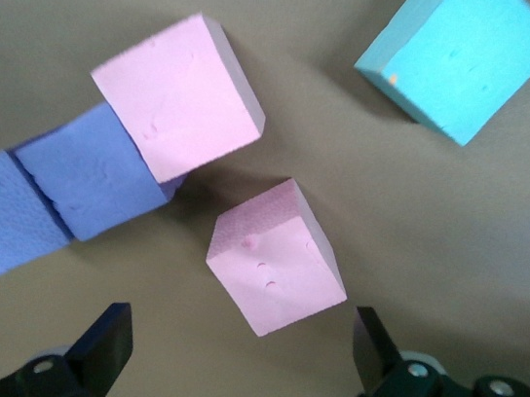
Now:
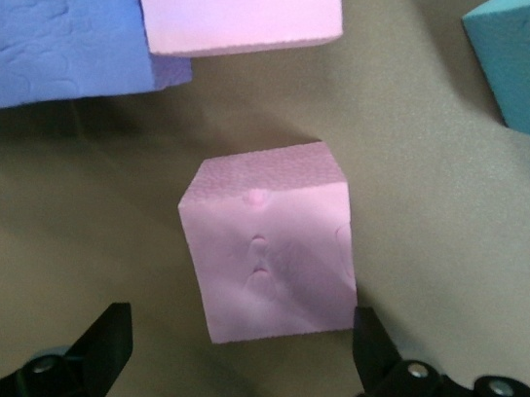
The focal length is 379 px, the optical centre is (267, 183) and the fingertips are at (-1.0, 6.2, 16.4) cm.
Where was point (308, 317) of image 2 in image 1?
[312, 303]
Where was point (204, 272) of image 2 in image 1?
[236, 295]
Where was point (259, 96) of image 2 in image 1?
[238, 163]
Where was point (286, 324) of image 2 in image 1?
[300, 311]
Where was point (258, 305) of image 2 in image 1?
[277, 304]
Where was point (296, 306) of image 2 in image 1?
[301, 299]
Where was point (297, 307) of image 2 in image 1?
[302, 299]
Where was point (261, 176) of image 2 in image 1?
[252, 223]
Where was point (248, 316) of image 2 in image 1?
[274, 313]
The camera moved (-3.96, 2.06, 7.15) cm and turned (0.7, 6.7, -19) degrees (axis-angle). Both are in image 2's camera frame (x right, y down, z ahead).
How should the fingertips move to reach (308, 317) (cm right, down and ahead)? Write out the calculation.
In image 1: (312, 303)
Lens distortion: small
With the camera's turn undone = (312, 303) rotated by (-0.7, -6.7, 19) degrees = (226, 309)
Shift in x = 226 - 308 = -82 px
Pixels from centre = 226 - 267 = -41 px
Depth = (focal length · move right - pixels from centre · move ahead) / shift = (379 · (-3.96) - (-41) · 7.15) / (-82) = (-1500.84 - (-293.15)) / (-82) = -1207.69 / (-82) = 14.7 cm
Right of the camera = (x - centre x) · depth / focal length = (308 - 267) · 14.7 / 379 = 1.6 cm
Down from the camera = (y - centre y) · depth / focal length = (317 - 183) · 14.7 / 379 = 5.2 cm
From the fingertips = (right, down, depth) - fingertips = (1.6, 5.2, 14.7) - (-1.0, 6.2, 16.4) = (2.6, -1.0, -1.7) cm
Would the fingertips close on that exact spot? maybe
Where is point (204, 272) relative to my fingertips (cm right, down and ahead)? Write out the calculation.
In image 1: (236, 295)
Lens distortion: small
With the camera's turn undone = (236, 295) rotated by (-0.7, -6.7, 19) degrees = (155, 278)
Shift in x = 155 - 204 = -49 px
Pixels from centre = 155 - 267 = -112 px
Depth = (focal length · move right - pixels from centre · move ahead) / shift = (379 · (-3.96) - (-112) · 7.15) / (-49) = (-1500.84 - (-800.8)) / (-49) = -700.04 / (-49) = 14.3 cm
Right of the camera = (x - centre x) · depth / focal length = (204 - 267) · 14.3 / 379 = -2.4 cm
Down from the camera = (y - centre y) · depth / focal length = (272 - 183) · 14.3 / 379 = 3.4 cm
From the fingertips = (right, down, depth) - fingertips = (-2.4, 3.4, 14.3) - (-1.0, 6.2, 16.4) = (-1.4, -2.8, -2.1) cm
Would the fingertips close on that exact spot? no
